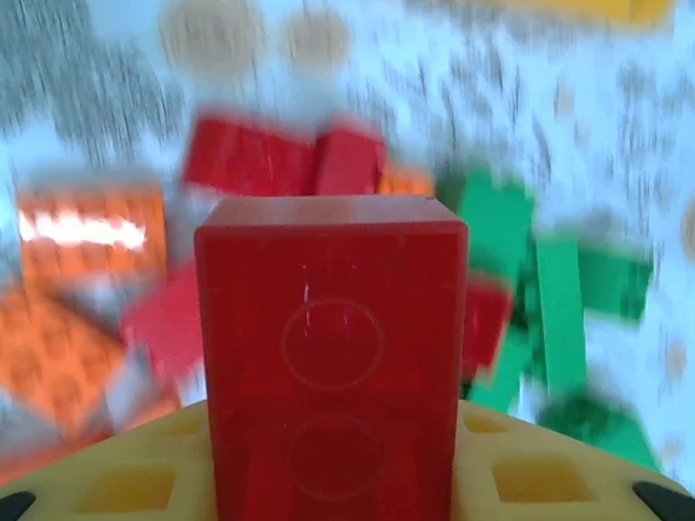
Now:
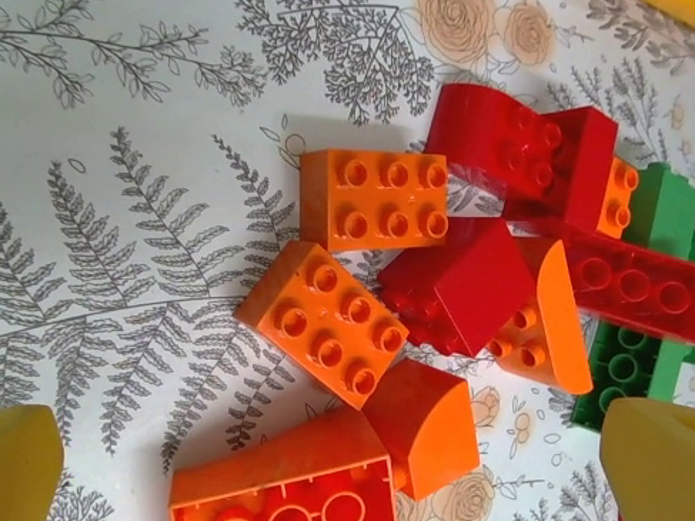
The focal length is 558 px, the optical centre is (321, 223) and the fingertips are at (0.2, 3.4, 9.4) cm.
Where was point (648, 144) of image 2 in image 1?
[513, 142]
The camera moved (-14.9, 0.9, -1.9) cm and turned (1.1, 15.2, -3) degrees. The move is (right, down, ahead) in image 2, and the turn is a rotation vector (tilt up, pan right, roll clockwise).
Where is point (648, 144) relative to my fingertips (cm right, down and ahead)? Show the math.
Match in image 1: (513, 142)
Lens distortion: small
With the camera's turn undone = (513, 142) rotated by (-1.1, -15.2, 3) degrees = (361, 163)
Disparity in x = 361 - 648 = -287 px
Pixels from centre = 361 - 321 = 40 px
Depth = (focal length * move right - pixels from centre * move ahead) / disparity = (558 * (-14.9) - 40 * (-1.9)) / (-287) = (-8314.2 - (-76)) / (-287) = -8238.2 / (-287) = 28.7 cm
Right of the camera ~ 17.0 cm
Down from the camera ~ -4.1 cm
From the fingertips = (right, down, depth) - fingertips = (17.0, -4.1, 28.7) - (0.2, 3.4, 9.4) = (16.8, -7.5, 19.3) cm
Between the fingers? no
